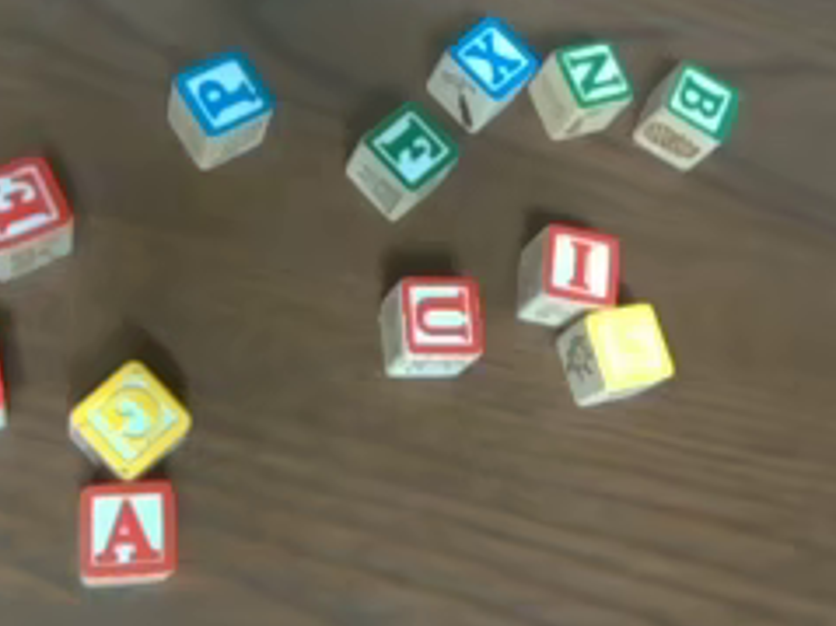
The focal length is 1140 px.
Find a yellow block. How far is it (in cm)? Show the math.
Location: (131, 421)
Endpoints: (97, 457), (163, 390)
Size in the image = √((163 − 97)² + (457 − 390)²) = 94 px
Actual size ≈ 3.1 cm
Depth = focal length × actual size / size in the image = 1140 × 3.1 / 94 = 37.6 cm
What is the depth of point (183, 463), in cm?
41.1
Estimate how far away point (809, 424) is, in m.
0.478
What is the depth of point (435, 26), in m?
0.508
